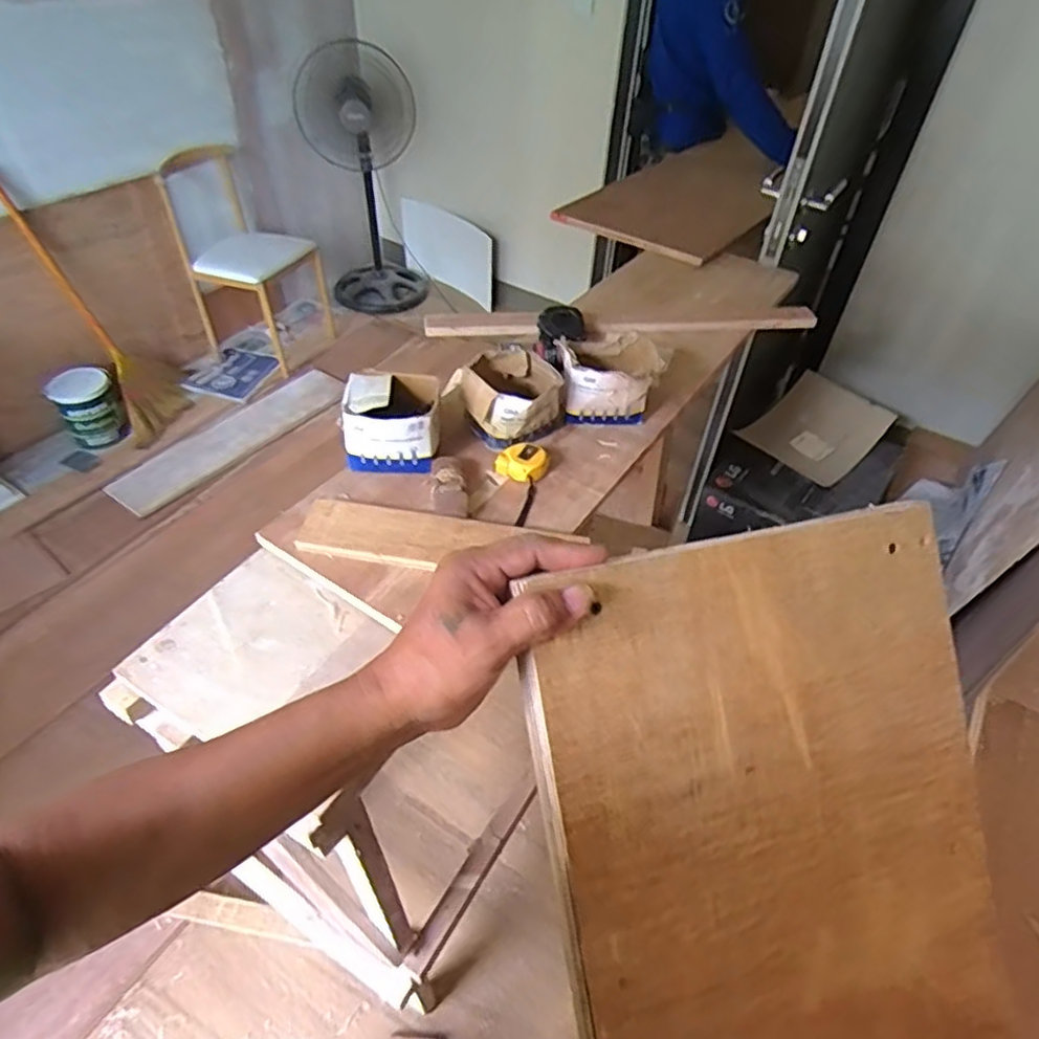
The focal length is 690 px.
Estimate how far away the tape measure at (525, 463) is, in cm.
99.6
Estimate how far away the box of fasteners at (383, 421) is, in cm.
96.9
